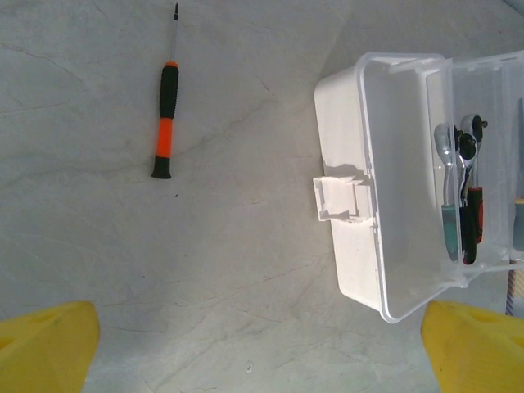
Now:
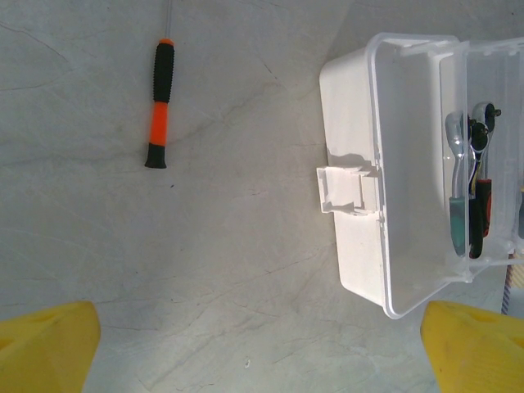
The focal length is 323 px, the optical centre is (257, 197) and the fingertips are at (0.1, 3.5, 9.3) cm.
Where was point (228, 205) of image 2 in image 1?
[229, 214]
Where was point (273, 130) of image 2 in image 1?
[271, 143]
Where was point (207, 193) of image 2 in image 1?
[209, 202]
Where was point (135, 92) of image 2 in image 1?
[143, 109]
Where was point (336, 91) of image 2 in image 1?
[329, 106]
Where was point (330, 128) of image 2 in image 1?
[325, 141]
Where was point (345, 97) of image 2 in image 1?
[338, 111]
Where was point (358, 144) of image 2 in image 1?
[351, 155]
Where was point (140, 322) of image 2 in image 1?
[146, 325]
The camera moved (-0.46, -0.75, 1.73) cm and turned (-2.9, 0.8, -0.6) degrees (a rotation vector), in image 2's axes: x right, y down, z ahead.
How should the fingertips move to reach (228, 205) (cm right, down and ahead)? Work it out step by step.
Same point in image 1: (229, 214)
Lens distortion: small
With the camera's turn undone = (229, 214) rotated by (2.9, -0.8, 0.6) degrees = (224, 197)
Parallax in y = 197 - 205 = -8 px, too small to triangulate
Depth ≈ 28.5 cm
Right of the camera = (x - centre x) * depth / focal length = (228 - 257) * 28.5 / 323 = -2.6 cm
Down from the camera = (y - centre y) * depth / focal length = (205 - 197) * 28.5 / 323 = 0.7 cm
Offset = (right, down, depth) - fingertips = (-2.6, 0.7, 28.5) - (0.1, 3.5, 9.3) = (-2.7, -2.8, 19.2) cm
Would closing now pinch that exact spot? no
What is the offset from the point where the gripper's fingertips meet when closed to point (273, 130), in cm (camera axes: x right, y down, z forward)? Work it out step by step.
Same point in image 1: (271, 143)
Lens distortion: small
With the camera's turn undone = (271, 143) rotated by (2.9, -0.8, 0.6) degrees = (267, 126)
Parallax in x = 267 - 273 = -6 px, too small to triangulate
Depth ≈ 30.2 cm
Right of the camera = (x - centre x) * depth / focal length = (273 - 257) * 30.2 / 323 = 1.5 cm
Down from the camera = (y - centre y) * depth / focal length = (130 - 197) * 30.2 / 323 = -6.3 cm
Offset = (right, down, depth) - fingertips = (1.5, -6.3, 30.2) - (0.1, 3.5, 9.3) = (1.4, -9.8, 20.9) cm
Would closing now pinch that exact spot? no
